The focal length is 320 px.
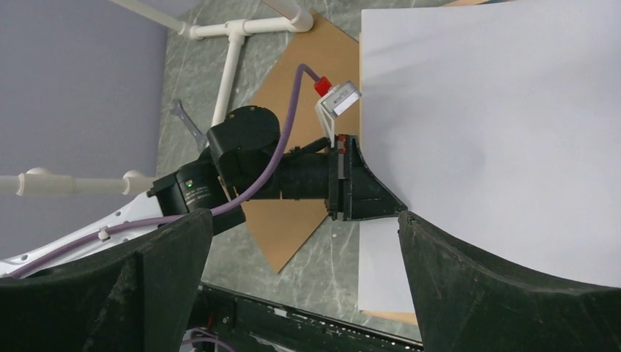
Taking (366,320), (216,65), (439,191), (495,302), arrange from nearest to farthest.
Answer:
1. (495,302)
2. (439,191)
3. (366,320)
4. (216,65)

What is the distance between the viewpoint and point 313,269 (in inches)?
21.65

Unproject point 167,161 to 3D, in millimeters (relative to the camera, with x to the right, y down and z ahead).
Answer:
(-402, -35, 856)

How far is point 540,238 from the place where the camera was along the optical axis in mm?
370

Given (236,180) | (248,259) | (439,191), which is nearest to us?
(236,180)

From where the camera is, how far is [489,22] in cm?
42.2

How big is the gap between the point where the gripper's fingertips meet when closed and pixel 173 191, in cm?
23.9

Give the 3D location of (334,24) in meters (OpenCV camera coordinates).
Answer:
(0.033, -0.270, 0.571)

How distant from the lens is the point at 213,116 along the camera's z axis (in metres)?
0.754

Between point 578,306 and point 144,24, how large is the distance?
3.571 ft

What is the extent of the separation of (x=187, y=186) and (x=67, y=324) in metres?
0.284

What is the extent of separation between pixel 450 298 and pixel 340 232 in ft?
1.446

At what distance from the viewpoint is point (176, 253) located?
0.362ft

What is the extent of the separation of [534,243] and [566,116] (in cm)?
15.2

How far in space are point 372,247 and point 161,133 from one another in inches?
27.24

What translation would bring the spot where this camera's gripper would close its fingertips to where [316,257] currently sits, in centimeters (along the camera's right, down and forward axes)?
(0.7, 12.3, 39.9)

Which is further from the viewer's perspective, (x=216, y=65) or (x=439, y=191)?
(x=216, y=65)

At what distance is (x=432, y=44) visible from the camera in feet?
1.525

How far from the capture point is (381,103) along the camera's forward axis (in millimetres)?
502

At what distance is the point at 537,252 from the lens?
0.370 m

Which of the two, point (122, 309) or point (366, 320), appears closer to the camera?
point (122, 309)

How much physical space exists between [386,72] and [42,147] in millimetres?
755

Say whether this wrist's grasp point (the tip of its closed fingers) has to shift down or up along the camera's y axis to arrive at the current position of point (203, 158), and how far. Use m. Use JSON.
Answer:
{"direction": "up", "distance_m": 0.037}

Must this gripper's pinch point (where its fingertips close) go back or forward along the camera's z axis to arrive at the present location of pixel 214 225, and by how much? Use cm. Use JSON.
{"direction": "forward", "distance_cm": 18.3}

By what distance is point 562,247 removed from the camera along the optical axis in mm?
357

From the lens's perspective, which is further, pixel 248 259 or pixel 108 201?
pixel 108 201

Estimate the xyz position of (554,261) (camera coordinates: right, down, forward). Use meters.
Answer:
(0.273, 0.099, 0.360)
